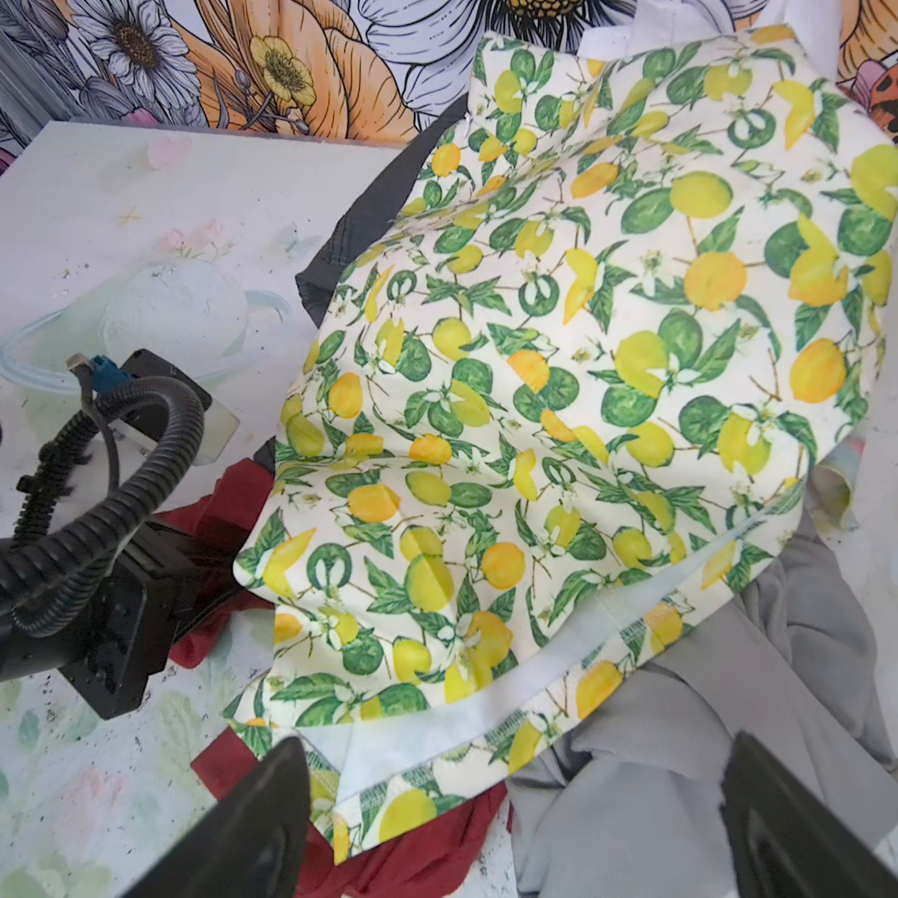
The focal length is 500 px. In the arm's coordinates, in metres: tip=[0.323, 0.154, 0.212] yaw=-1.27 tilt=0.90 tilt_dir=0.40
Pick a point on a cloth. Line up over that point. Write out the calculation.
Cloth: pixel (771, 668)
Spot straight below the gripper: (551, 739)
Gap right in the image ≈ 0.097 m
Gap up in the image ≈ 0.025 m
Image right, in the arm's axes = (cos(yaw), sin(yaw)) = (cos(-1.27), sin(-1.27)) = (0.296, -0.955)
Image up, in the arm's axes = (-sin(yaw), cos(yaw)) = (0.955, 0.296)
Move = gap right * image right + gap up * image up = 0.097 * (0.296, -0.955) + 0.025 * (0.955, 0.296) = (0.053, -0.085) m
New position = tip + move = (0.323, 0.154) + (0.053, -0.085) = (0.376, 0.069) m
Distance to move = sqrt(0.053^2 + (-0.085)^2) = 0.100 m
Already lined up (within 0.02 m)? 0.100 >= 0.02, so no
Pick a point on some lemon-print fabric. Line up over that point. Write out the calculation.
Lemon-print fabric: pixel (592, 366)
Spot straight below the gripper: (551, 739)
Gap right in the image ≈ 0.026 m
Gap up in the image ≈ 0.137 m
Image right, in the arm's axes = (cos(yaw), sin(yaw)) = (cos(-1.27), sin(-1.27)) = (0.296, -0.955)
Image up, in the arm's axes = (-sin(yaw), cos(yaw)) = (0.955, 0.296)
Move = gap right * image right + gap up * image up = 0.026 * (0.296, -0.955) + 0.137 * (0.955, 0.296) = (0.139, 0.016) m
New position = tip + move = (0.323, 0.154) + (0.139, 0.016) = (0.462, 0.170) m
Distance to move = sqrt(0.139^2 + 0.016^2) = 0.140 m
Already lined up (within 0.02 m)? 0.140 >= 0.02, so no
